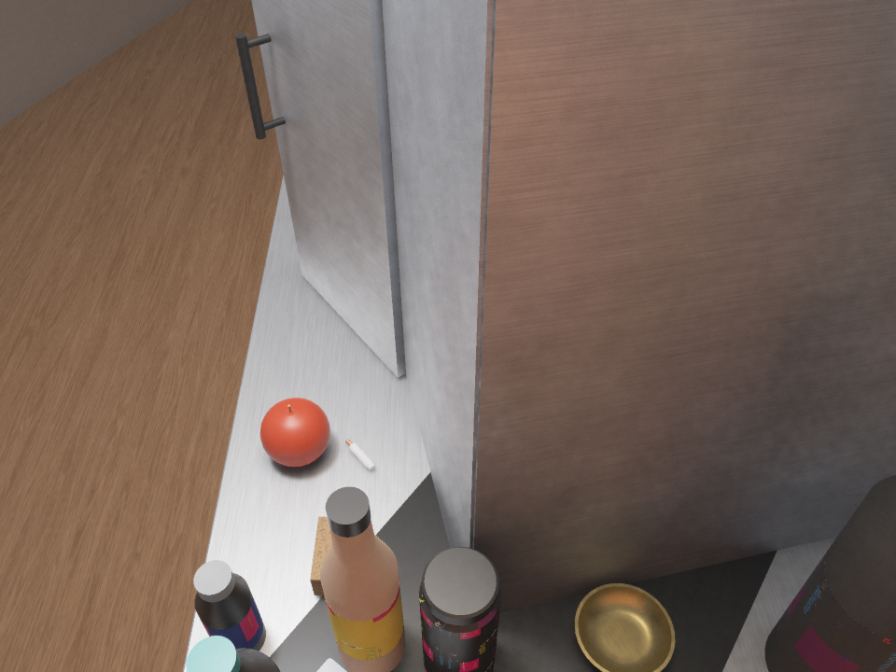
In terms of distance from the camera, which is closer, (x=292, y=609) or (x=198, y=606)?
(x=198, y=606)

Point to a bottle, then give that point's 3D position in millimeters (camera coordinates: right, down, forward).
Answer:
(228, 606), at (-178, 219, 622)

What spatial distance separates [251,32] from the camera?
11.974 feet

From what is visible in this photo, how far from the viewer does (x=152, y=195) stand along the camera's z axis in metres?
2.72

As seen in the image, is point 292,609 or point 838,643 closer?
point 838,643

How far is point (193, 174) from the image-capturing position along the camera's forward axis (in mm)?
2810

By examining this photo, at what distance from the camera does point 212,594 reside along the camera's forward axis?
60.5 cm

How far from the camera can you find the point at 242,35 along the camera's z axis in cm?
76.4

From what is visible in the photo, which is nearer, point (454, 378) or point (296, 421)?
point (454, 378)

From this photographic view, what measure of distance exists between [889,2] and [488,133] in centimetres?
19.0

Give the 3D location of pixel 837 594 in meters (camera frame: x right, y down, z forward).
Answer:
(0.283, 0.187, 0.556)

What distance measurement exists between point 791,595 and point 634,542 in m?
0.18

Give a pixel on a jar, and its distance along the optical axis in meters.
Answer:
[459,611], 0.556 meters

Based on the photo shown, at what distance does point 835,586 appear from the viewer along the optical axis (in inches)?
21.92

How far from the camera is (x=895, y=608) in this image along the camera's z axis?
51.4 centimetres

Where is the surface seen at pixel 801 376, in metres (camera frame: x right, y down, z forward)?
(0.252, 0.029, 0.546)

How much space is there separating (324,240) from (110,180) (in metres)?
2.21

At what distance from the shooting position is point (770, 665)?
670mm

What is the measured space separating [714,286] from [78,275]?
2368 mm
